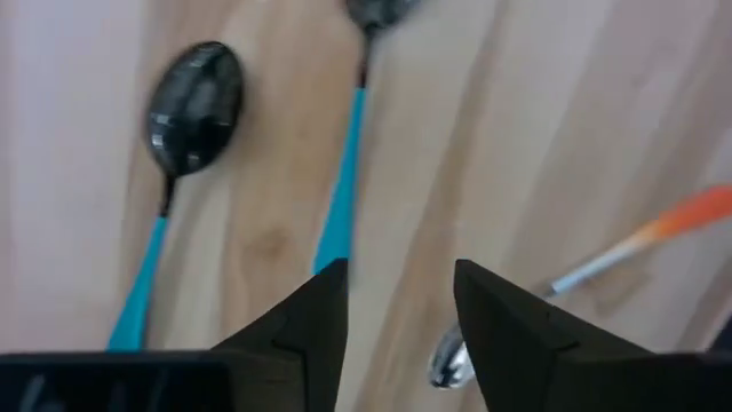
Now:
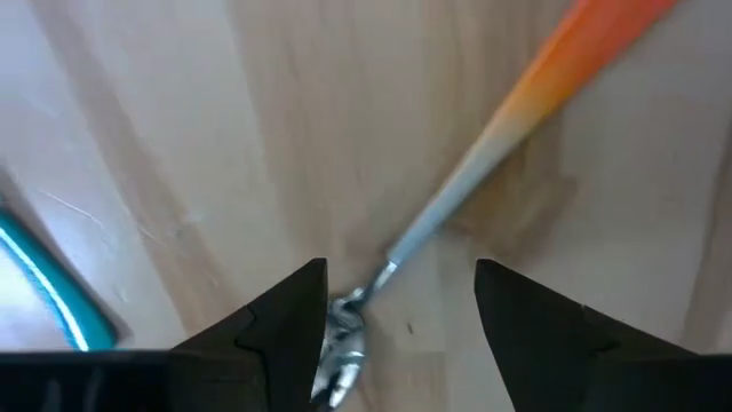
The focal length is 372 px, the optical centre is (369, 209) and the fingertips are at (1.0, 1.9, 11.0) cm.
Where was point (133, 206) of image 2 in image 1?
[427, 207]
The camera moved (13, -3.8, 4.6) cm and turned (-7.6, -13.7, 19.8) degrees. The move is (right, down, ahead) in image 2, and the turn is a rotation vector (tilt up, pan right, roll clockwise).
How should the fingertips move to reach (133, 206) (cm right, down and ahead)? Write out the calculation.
In image 1: (427, 207)
Lens distortion: small
With the camera's turn undone = (427, 207) rotated by (7.6, 13.7, -19.8) degrees = (510, 119)
Disparity in x = 510 − 133 = 377 px
Pixels from centre = 510 − 369 = 141 px
Depth = (focal length × move right − pixels from centre × move ahead) ÷ disparity = (372 × 13 − 141 × 4.6) ÷ 377 = (4836 − 648.6) ÷ 377 = 4187.4 ÷ 377 = 11.1 cm
Right of the camera = (x − centre x) × depth ÷ focal length = (133 − 369) × 11.1 ÷ 372 = -7.0 cm
Down from the camera = (y − centre y) × depth ÷ focal length = (206 − 209) × 11.1 ÷ 372 = -0.1 cm
From the fingertips = (right, down, depth) − fingertips = (-7.0, -0.1, 11.1) − (1.0, 1.9, 11.0) = (-8.0, -2.0, 0.1) cm
If I closed now, would that point be between the fingertips? no
